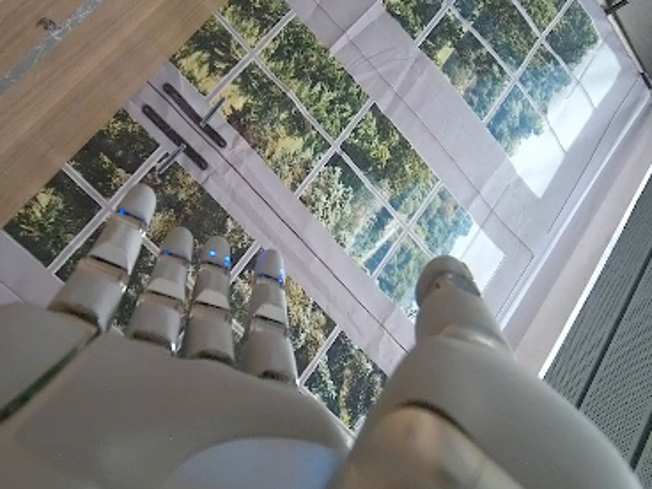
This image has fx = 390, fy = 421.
Say whether point <357, 248> is located less than 56 in from the camera that shot this.
Options: No | Yes

Yes

Distance from point <546, 208> to point <505, 160>?
Options: 3 in | 5 in

5 in

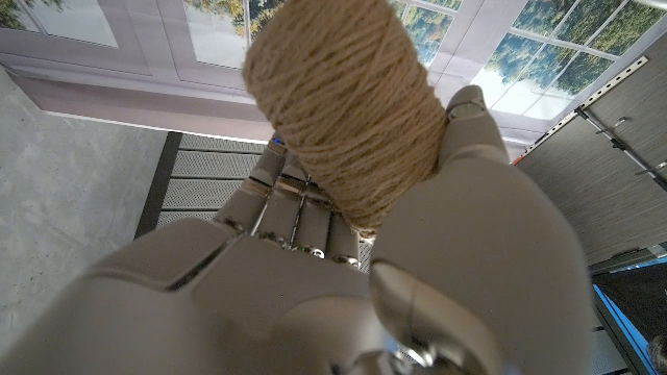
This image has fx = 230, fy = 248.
Say whether point <216, 36> is located less than 40 in from the camera that shot this.
Options: Yes | No

Yes

Distance from point <73, 52> to point <216, 36>?
Options: 6 in | 12 in

12 in

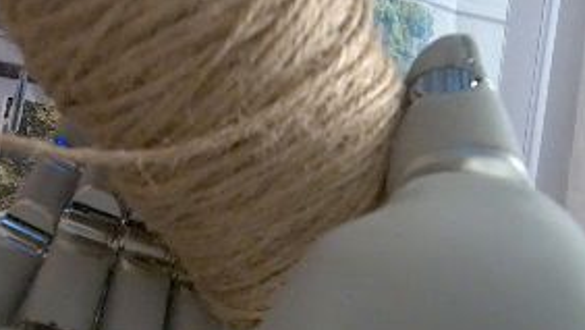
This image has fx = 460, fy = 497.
Say whether point <515, 67> is located less than 10 in from the camera that shot this.
Options: No | Yes

No

Distance from point <573, 3> to point <515, 67>?
Options: 5 in | 4 in | 8 in | 11 in

5 in

